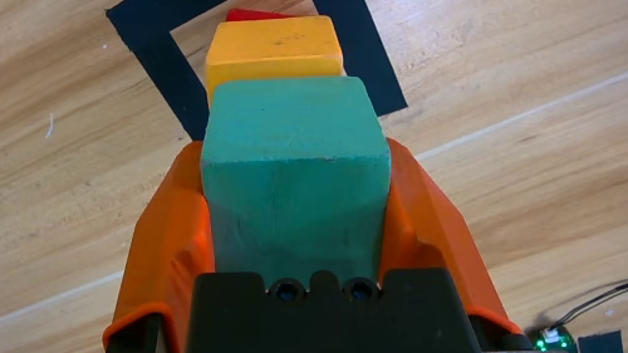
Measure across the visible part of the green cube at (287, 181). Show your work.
Physical size ≈ 4.1 cm
Edges: (204, 186), (391, 177)
Apparent size = sqrt((391 - 204)^2 + (186 - 177)^2) = 187 px
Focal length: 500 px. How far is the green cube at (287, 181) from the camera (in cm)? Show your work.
Depth = focal length * physical size / apparent size = 500 * 4.1 / 187 = 11.0 cm
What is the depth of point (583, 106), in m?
0.230
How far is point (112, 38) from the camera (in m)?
0.221
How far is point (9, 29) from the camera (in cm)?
22.0
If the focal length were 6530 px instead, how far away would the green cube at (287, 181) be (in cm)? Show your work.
Depth = focal length * physical size / apparent size = 6530 * 4.1 / 187 = 143.2 cm
